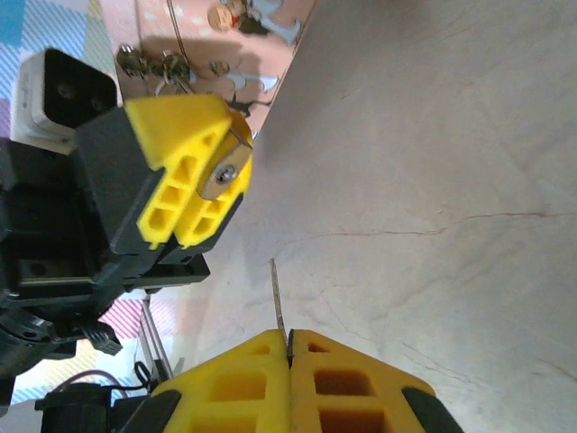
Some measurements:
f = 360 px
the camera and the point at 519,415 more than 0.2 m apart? no
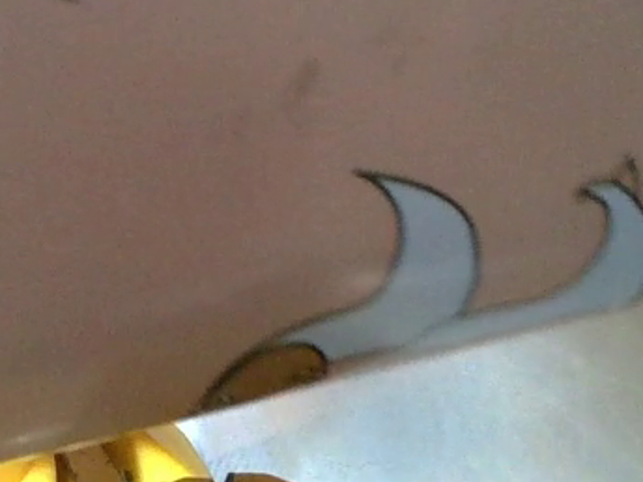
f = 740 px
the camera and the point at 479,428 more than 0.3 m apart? no
